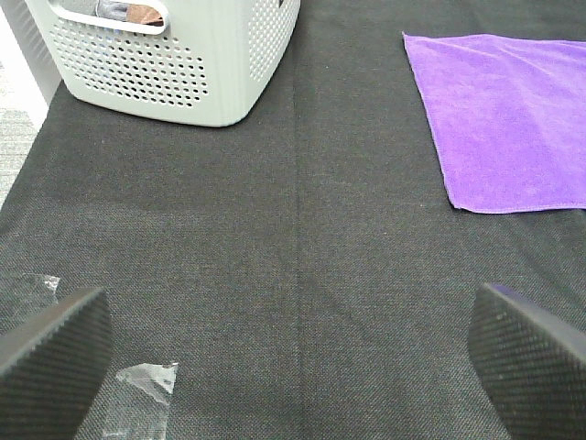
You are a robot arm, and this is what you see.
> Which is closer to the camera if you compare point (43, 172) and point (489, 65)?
Point (43, 172) is the nearer one.
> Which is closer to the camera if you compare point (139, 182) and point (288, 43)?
Point (139, 182) is the nearer one.
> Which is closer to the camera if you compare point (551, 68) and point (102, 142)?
Point (102, 142) is the nearer one.
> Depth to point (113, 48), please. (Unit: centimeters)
Around 45.3 cm.
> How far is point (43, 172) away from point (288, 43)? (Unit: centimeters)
Roughly 35.1 cm.
